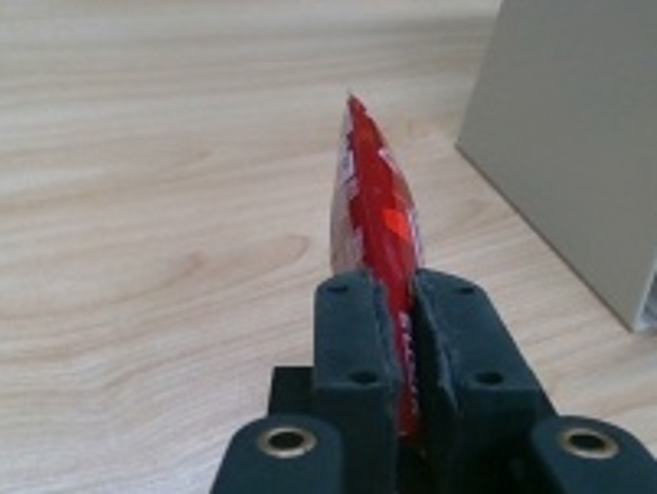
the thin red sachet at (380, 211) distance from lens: 121 mm
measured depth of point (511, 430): 74 mm
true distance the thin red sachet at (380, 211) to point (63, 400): 126 mm
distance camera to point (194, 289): 242 mm
